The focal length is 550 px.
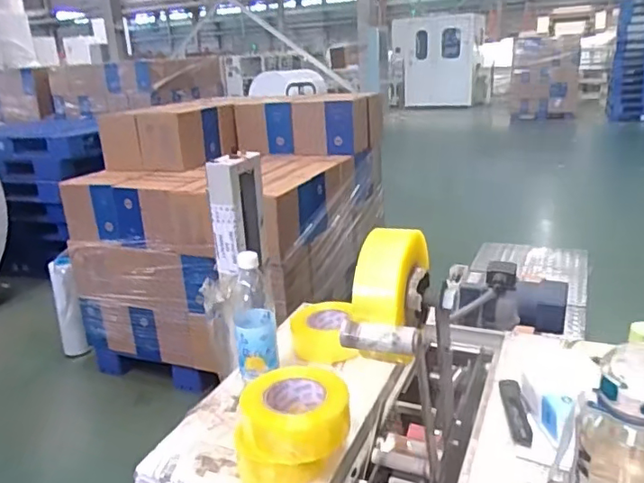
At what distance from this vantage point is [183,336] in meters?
2.495

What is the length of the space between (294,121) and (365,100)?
0.373 metres

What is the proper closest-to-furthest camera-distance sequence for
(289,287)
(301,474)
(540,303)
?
(301,474) → (540,303) → (289,287)

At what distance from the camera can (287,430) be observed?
694mm

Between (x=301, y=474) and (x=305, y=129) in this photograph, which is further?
(x=305, y=129)

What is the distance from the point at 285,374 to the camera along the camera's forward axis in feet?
2.502

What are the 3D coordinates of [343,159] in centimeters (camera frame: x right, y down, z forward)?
(10.4, -39.8, 266.7)

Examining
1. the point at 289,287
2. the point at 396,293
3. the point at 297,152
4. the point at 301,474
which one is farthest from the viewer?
the point at 297,152

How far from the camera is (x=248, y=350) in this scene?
848 millimetres

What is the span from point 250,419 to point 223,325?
0.351 metres

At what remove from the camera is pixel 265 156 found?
2.918 m

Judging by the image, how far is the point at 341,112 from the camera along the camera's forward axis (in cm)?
269.0

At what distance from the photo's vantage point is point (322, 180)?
2408mm

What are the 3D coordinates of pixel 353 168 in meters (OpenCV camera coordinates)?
(0.158, -0.368, 2.771)

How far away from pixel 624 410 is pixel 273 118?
8.310ft

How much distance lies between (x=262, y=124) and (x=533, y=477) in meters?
2.431

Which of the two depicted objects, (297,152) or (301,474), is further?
(297,152)

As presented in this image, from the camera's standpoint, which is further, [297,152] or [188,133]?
[297,152]

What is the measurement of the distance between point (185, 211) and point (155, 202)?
0.501 feet

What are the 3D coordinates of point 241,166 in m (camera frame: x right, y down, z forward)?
(-0.138, -0.129, 0.950)

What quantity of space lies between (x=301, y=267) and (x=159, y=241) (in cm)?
62.1

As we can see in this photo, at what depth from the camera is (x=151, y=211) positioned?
2.346 metres

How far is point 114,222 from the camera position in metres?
2.459
